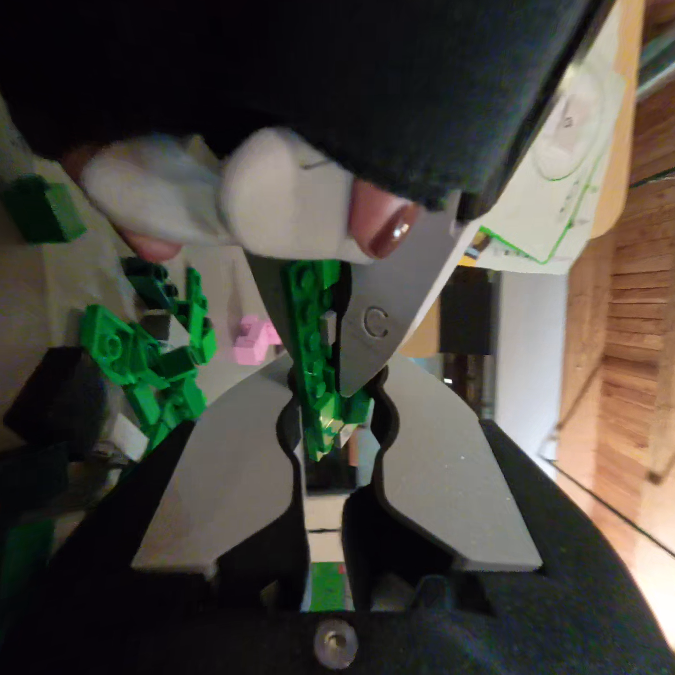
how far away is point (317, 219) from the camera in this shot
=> approx. 0.2 feet
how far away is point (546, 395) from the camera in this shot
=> approx. 12.8 feet
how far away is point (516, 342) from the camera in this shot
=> approx. 12.7 feet
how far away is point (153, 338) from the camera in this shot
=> approx. 0.4 feet
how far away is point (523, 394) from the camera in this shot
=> approx. 12.8 feet
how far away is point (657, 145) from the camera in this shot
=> approx. 10.7 feet
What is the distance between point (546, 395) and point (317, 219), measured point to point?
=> approx. 14.7 feet
